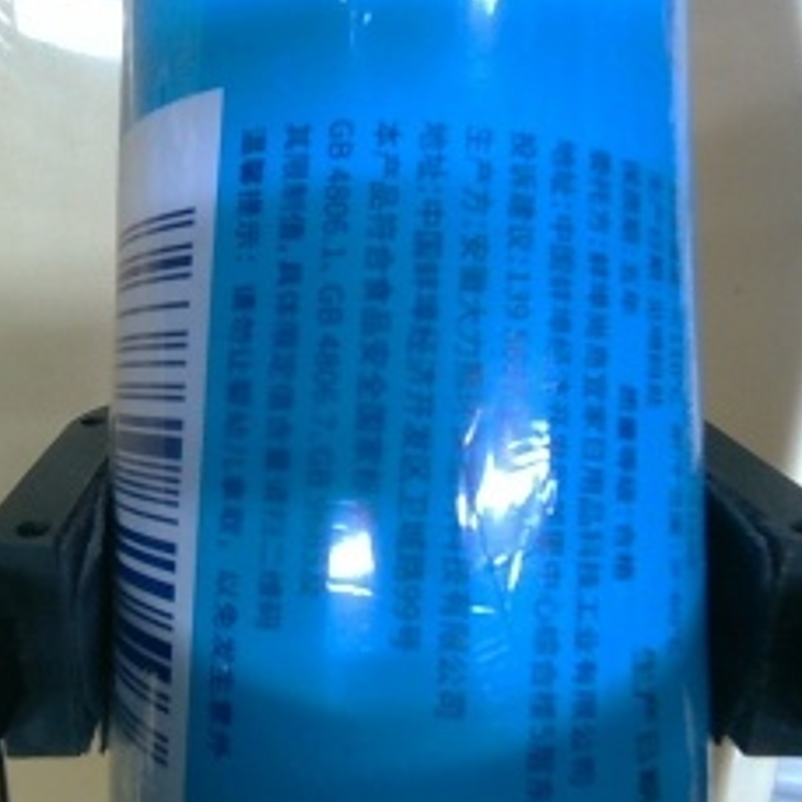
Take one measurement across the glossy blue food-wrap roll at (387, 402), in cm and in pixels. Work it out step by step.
Actual size ≈ 5.2 cm
Endpoints: (113, 402), (695, 402)
Size in the image = 695 - 113 = 582 px
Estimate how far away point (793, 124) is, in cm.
10.1
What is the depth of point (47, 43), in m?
0.21
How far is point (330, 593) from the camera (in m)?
0.06
